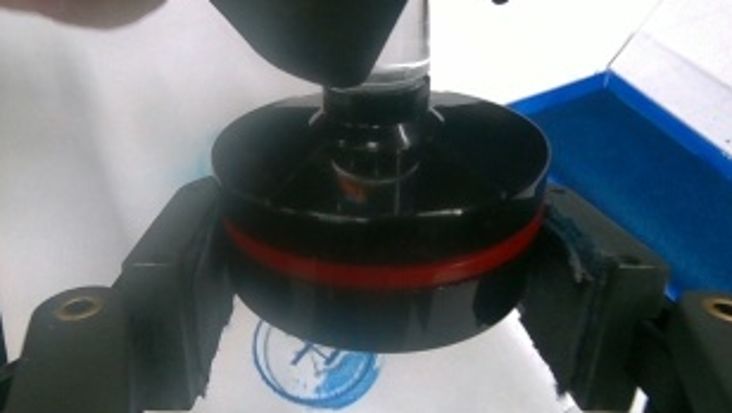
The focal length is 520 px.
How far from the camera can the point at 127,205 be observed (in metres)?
0.20

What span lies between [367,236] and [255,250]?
0.02 metres

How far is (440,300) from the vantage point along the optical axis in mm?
79

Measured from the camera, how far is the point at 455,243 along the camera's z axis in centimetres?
7.6

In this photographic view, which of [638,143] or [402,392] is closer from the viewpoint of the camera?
[402,392]

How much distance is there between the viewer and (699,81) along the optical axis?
0.29 meters

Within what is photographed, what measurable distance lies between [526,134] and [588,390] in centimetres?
4.3

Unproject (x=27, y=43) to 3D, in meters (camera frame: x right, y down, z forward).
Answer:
(-0.179, -0.086, 0.256)

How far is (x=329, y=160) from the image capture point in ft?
0.27

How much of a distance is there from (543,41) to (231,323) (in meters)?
0.24

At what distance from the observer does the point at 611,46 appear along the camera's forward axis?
1.005ft

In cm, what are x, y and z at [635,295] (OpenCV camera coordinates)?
(3.9, 1.3, 7.7)

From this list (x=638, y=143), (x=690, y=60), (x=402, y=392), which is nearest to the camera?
(x=402, y=392)

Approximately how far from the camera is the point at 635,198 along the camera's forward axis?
0.685 feet

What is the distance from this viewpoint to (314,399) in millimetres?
158

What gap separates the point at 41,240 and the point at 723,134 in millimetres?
309

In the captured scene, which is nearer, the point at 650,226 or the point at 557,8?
the point at 650,226

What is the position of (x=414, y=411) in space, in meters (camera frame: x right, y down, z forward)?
(0.014, 0.063, 0.160)

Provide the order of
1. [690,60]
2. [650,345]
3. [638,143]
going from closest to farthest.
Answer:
[650,345], [638,143], [690,60]

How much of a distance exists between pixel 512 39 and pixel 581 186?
0.417 feet

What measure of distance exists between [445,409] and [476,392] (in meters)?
0.01

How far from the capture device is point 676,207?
0.680ft

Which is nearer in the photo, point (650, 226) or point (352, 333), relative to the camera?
point (352, 333)
